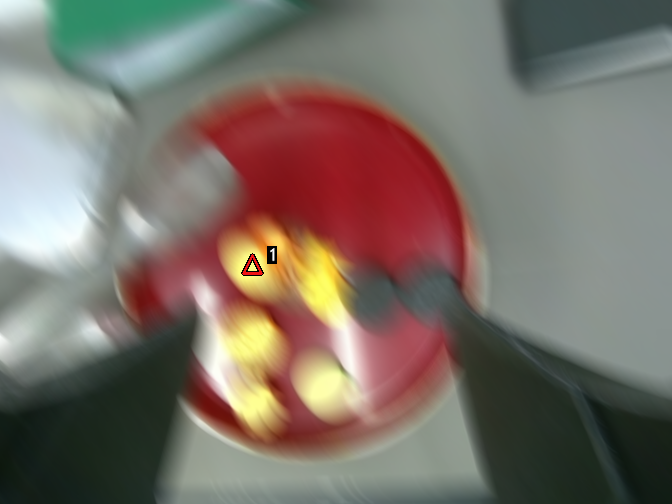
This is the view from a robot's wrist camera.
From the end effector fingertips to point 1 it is 202 millimetres.
